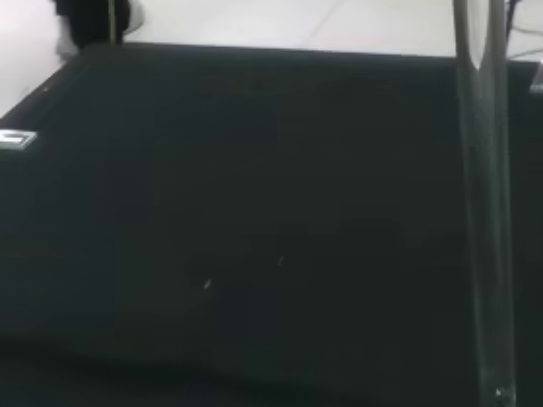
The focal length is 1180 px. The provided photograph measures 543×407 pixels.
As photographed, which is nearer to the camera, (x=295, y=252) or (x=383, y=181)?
(x=295, y=252)

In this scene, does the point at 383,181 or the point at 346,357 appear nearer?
the point at 346,357

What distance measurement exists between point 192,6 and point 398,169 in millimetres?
2199

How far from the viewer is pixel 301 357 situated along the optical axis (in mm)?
538

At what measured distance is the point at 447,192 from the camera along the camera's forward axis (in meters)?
0.641

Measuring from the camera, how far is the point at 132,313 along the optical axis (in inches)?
22.98

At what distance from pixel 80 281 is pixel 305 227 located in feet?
0.397

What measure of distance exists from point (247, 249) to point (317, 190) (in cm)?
6.4

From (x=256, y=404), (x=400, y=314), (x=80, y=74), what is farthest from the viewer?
(x=80, y=74)

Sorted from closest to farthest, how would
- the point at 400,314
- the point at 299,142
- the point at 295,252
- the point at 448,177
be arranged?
the point at 400,314
the point at 295,252
the point at 448,177
the point at 299,142

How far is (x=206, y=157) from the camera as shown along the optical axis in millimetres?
709

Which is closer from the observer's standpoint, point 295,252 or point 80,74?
point 295,252

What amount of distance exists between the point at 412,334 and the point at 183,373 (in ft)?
0.348

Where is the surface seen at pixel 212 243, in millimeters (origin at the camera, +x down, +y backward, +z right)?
(21, -628, -31)

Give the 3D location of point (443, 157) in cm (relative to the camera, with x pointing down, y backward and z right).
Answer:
(-2.6, -67.3, 9.8)

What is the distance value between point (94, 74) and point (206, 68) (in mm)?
82

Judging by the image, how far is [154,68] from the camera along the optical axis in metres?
0.827

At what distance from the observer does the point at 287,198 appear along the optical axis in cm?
65.6

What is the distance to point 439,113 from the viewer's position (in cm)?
71.9

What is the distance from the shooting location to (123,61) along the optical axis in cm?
84.7

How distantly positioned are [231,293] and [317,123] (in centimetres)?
17.8

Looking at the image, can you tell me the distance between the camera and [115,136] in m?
0.749

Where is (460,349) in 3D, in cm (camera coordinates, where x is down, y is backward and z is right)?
(6.5, -52.8, 8.4)
